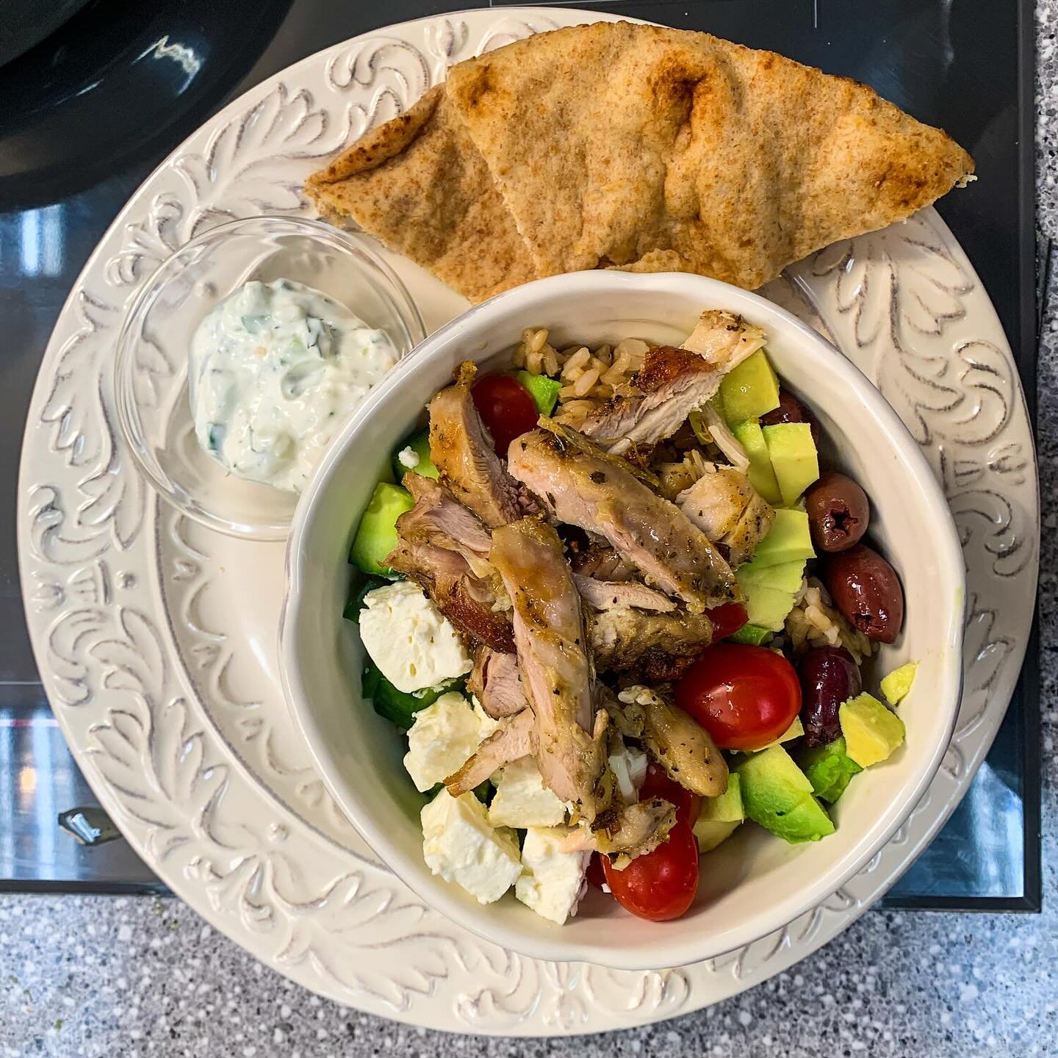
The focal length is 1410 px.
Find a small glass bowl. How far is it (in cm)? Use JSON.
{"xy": [172, 344], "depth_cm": 40.4}
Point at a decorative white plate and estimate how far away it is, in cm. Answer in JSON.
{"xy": [217, 600], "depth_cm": 40.5}
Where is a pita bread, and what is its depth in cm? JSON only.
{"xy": [689, 153], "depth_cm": 36.6}
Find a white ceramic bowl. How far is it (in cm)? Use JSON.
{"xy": [746, 858], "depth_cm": 36.0}
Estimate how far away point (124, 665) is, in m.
0.41
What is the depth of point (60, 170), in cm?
45.2
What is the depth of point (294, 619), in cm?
34.3
